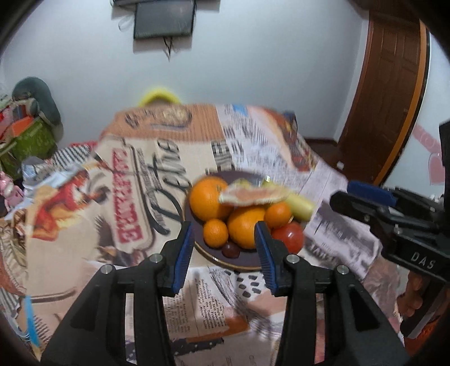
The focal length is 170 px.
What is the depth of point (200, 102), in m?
1.241
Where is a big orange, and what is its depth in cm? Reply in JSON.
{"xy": [204, 197], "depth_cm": 23.1}
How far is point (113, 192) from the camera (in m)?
0.265
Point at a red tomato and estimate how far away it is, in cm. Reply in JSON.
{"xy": [289, 234], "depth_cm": 20.5}
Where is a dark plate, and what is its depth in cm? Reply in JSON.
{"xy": [247, 261], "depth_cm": 21.3}
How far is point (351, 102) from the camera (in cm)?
153.3
